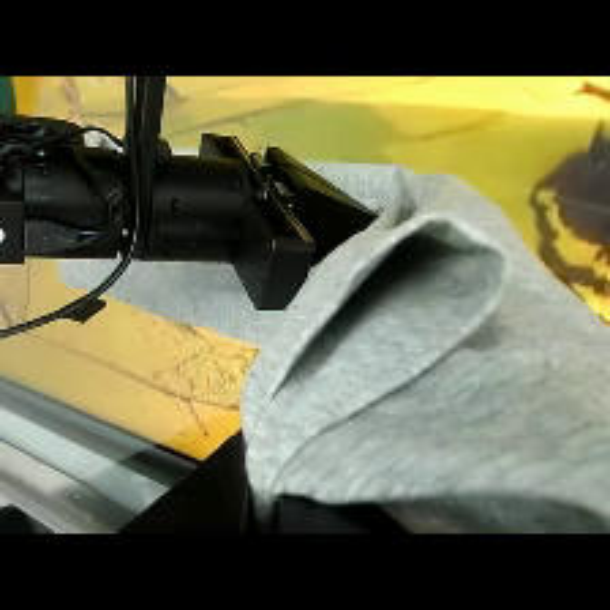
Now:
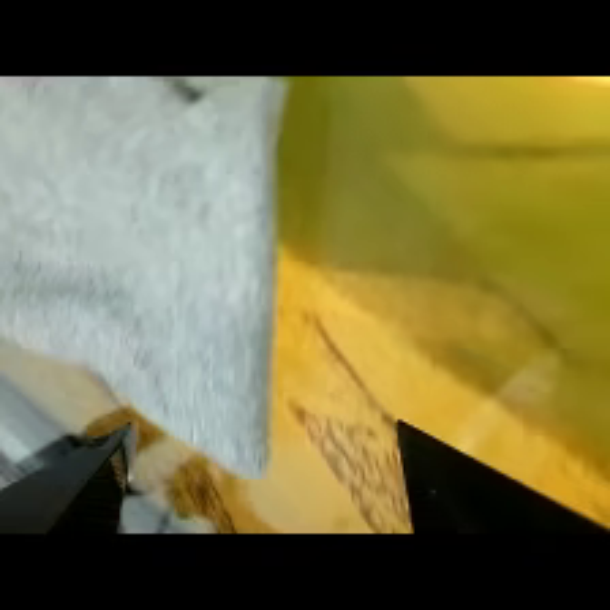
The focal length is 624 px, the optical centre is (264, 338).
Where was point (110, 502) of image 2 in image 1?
on the gripper
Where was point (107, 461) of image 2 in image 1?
on the gripper
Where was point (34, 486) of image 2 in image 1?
on the gripper
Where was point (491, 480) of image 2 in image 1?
on the gripper
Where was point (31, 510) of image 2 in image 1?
on the gripper
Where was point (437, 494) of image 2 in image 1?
on the gripper
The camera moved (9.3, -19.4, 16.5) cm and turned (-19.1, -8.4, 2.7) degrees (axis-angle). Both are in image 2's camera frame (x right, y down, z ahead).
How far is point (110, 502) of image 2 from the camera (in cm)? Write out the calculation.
In image 1: it moves with the camera, so can't triangulate
Estimated depth ≈ 17.6 cm
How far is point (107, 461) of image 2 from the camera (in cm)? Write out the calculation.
In image 1: it moves with the camera, so can't triangulate
Estimated depth ≈ 17.0 cm
